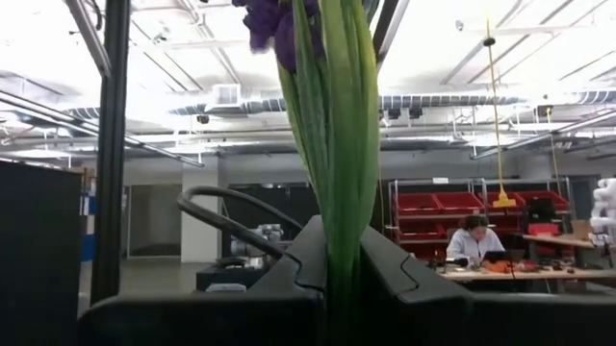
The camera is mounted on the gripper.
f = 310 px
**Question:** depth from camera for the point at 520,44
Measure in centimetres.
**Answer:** Somewhere near 344.6 centimetres.

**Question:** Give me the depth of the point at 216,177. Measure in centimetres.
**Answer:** The camera is 520.5 centimetres from the point at 216,177.

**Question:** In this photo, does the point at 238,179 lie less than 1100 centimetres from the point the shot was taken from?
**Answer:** yep

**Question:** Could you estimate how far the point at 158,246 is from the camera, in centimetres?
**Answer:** 511.5 centimetres.

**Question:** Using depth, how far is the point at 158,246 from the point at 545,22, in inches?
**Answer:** Around 235.1 inches, point to point.

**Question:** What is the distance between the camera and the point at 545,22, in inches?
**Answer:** The camera is 123.6 inches from the point at 545,22.

